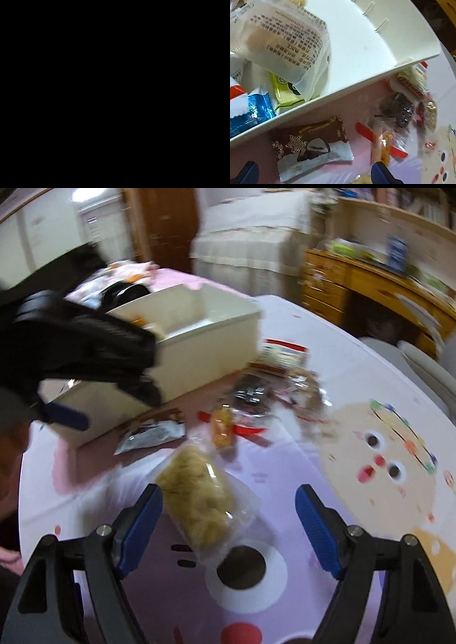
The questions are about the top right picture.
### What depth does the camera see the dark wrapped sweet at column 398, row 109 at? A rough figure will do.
It's 19 cm away.

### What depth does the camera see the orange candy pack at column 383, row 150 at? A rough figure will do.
It's 18 cm away.

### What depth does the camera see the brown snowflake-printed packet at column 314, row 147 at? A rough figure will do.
It's 15 cm away.

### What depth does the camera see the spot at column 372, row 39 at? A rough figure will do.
It's 23 cm away.

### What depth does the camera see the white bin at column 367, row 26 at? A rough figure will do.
It's 23 cm away.

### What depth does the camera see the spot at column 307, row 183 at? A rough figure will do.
It's 14 cm away.

